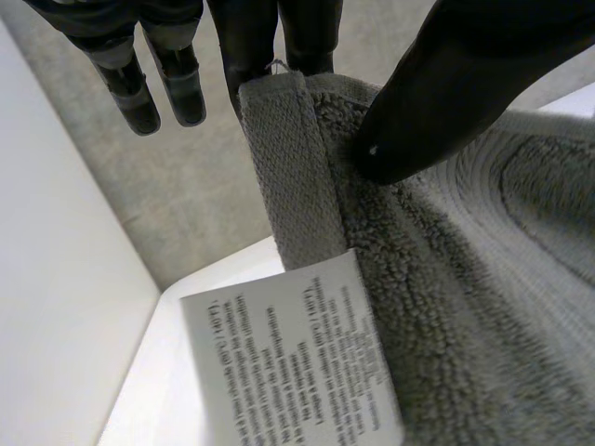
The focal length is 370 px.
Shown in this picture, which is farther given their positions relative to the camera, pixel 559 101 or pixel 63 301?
pixel 559 101

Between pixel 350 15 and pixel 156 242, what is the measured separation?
0.539 m

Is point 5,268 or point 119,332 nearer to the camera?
point 5,268

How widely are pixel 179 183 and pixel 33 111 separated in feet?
0.761

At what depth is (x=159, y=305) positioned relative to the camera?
599 millimetres

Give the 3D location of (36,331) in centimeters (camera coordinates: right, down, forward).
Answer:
(-23.5, 9.5, 32.5)

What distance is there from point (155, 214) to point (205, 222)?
0.292 feet

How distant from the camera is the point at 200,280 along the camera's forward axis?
2.066 feet

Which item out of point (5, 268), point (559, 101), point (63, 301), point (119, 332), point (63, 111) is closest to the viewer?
point (5, 268)

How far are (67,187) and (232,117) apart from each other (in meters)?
0.284

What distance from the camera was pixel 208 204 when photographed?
0.667 metres

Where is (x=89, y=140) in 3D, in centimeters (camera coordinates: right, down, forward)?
(-35.0, -14.4, 60.8)

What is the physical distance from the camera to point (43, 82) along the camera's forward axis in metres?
0.575

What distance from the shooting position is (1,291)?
1.009ft

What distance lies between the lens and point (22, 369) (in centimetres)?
29.2

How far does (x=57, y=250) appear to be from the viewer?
415 mm

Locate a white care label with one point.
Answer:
[287,362]

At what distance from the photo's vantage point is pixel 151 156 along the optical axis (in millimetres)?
632
